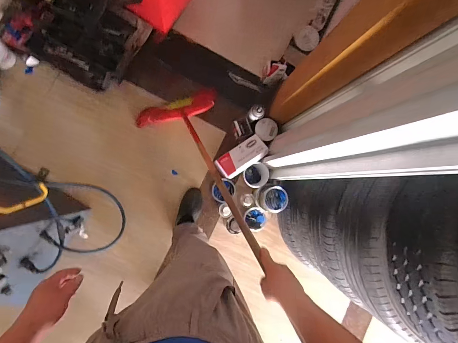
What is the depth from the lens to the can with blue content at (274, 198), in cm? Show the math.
Edge pixels: (255, 197), (288, 197)
True span across the line of sight ≈ 14.7 cm
Span in pixels = 288 - 255 = 33 px
Focal length ≈ 270 px
Distance = focal length × true span / span in pixels = 270 × 14.7 / 33 = 120.3 cm
